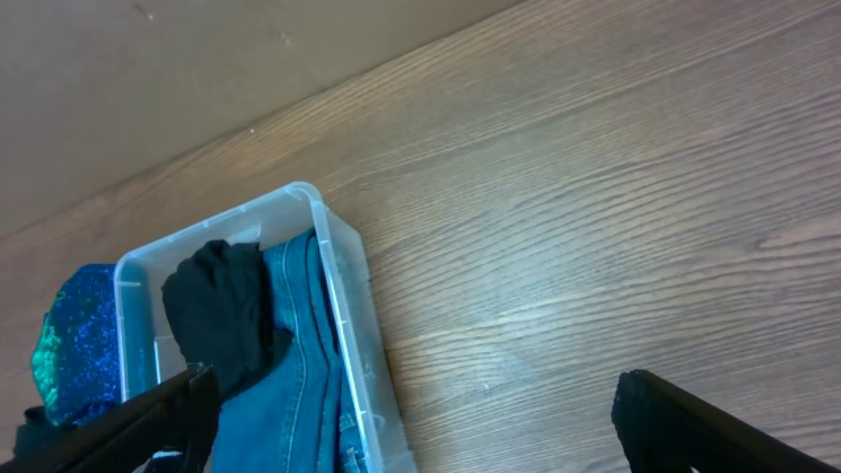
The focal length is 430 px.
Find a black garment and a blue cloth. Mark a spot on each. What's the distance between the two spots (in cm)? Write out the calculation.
Black garment: pixel (217, 293), depth ≈ 46.4 cm
Blue cloth: pixel (279, 434), depth ≈ 45.7 cm
Offset across the image ≈ 16.6 cm
Depth offset = 46.4 − 45.7 = 0.7 cm
Total distance = √(offset across the image² + depth offset²) = √(16.6² + 0.7²) = 16.6 cm
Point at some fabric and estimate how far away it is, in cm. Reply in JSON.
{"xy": [76, 352], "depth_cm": 58.5}
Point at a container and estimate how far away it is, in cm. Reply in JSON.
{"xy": [281, 214], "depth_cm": 46.7}
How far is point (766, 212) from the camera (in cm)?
42.1
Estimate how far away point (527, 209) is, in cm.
49.6
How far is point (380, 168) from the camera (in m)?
0.568
